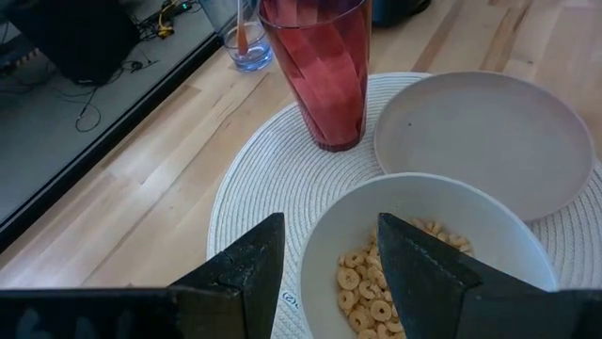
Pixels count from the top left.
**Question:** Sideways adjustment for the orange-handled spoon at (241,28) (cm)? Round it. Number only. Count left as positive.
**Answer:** +10

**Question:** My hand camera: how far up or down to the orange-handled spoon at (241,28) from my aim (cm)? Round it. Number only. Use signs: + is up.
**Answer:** +10

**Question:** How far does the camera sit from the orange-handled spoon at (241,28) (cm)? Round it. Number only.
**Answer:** 42

